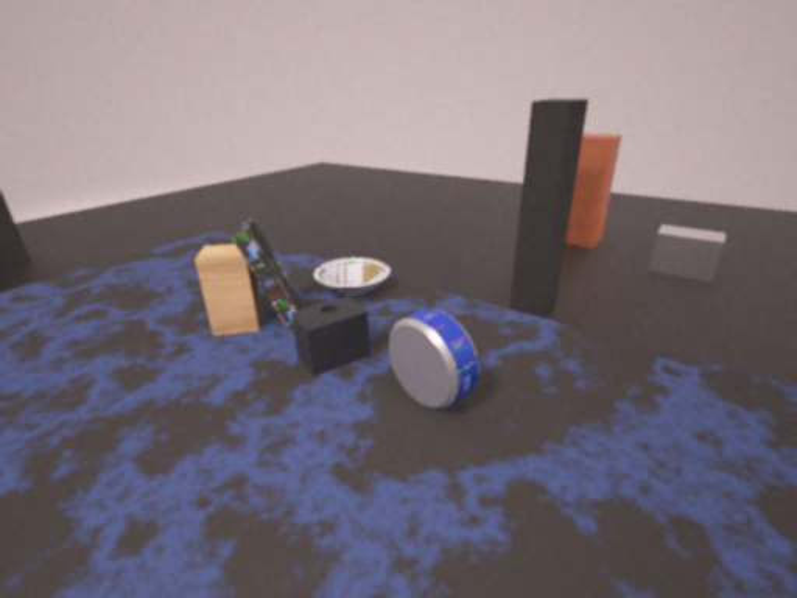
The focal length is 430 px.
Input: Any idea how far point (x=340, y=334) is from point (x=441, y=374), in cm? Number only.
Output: 13
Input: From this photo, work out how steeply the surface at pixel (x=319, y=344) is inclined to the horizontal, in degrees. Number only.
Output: 90
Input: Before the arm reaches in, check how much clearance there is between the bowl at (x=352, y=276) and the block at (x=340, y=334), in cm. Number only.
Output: 8
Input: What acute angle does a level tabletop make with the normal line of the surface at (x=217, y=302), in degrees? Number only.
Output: 0
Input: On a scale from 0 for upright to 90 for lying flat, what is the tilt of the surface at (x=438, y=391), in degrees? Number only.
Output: 0
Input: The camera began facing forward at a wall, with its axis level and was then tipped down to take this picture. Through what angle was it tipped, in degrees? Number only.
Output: 26
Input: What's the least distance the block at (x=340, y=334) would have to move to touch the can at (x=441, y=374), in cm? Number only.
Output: 5
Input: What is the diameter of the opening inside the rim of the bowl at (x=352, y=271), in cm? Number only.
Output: 10
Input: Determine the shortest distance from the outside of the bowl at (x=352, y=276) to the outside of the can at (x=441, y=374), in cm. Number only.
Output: 16
